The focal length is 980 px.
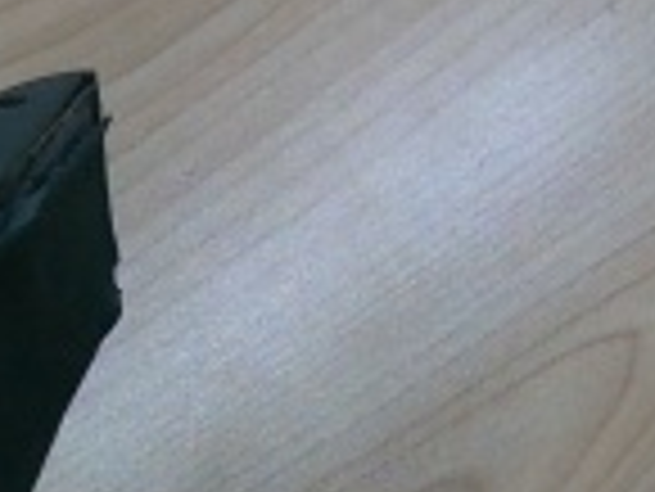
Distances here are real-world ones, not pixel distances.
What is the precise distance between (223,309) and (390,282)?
0.030m

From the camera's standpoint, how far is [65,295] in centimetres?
9.6

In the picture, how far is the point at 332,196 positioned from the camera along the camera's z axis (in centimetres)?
18.3

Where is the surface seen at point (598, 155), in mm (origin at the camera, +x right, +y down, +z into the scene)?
(53, -18, 189)

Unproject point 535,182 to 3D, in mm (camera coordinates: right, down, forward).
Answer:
(40, -12, 186)

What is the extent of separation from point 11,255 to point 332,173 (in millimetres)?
107

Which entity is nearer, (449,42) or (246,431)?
(246,431)

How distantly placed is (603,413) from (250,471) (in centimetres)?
6.0

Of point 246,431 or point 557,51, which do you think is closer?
point 246,431

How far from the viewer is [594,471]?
165 millimetres

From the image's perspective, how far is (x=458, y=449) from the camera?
0.544 feet

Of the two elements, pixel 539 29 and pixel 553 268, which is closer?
pixel 553 268

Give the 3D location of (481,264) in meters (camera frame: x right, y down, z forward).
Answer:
(0.028, 0.003, 0.179)

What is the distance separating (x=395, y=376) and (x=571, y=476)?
3.3cm

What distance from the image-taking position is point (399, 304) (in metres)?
0.175

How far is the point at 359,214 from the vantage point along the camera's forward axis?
0.596 feet

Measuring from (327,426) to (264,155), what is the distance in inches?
2.05

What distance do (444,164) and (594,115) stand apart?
0.109 ft

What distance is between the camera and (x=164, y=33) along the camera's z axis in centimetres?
19.5

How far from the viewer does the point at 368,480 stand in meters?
0.163

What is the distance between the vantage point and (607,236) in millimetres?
182
